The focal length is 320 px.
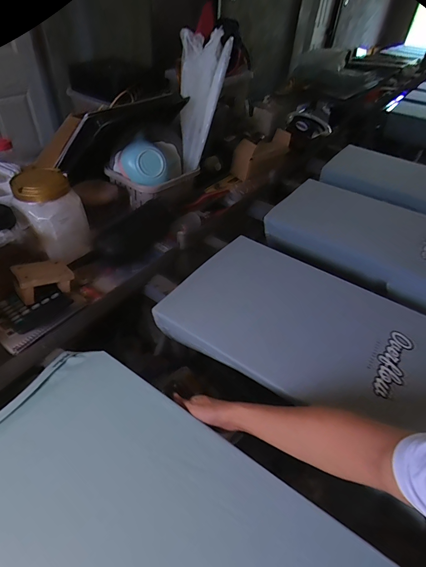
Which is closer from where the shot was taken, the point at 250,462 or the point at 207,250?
the point at 250,462

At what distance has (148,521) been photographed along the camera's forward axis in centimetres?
46.7

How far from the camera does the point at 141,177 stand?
0.937 m

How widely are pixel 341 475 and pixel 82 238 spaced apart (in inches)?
29.15

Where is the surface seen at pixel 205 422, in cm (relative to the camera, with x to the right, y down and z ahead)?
(-1.3, 25.1, 58.6)

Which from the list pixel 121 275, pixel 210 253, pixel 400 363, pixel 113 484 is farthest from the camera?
pixel 210 253

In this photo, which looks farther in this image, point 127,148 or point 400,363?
point 127,148

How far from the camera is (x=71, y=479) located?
50.0cm

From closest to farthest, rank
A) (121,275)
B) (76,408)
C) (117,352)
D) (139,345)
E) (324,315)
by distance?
(76,408)
(121,275)
(324,315)
(139,345)
(117,352)

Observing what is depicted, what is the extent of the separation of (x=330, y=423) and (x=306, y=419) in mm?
39

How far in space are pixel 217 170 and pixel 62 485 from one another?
3.664 ft

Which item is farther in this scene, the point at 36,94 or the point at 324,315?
the point at 36,94

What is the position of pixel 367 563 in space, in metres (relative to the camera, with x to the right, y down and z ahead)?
(0.216, 0.390, 0.452)

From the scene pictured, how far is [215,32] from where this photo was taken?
93.9 cm

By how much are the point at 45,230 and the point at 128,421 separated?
1.538 ft

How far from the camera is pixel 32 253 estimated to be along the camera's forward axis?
0.786 meters

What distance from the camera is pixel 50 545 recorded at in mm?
436

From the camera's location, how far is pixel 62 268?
717 millimetres

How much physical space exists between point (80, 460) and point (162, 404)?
0.155 m

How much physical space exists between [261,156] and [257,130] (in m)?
0.335

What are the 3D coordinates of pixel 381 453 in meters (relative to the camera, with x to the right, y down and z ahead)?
(0.211, 0.214, 0.407)

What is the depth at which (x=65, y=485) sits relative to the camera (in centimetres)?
49.4

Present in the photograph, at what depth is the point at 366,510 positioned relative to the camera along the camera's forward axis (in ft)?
2.169
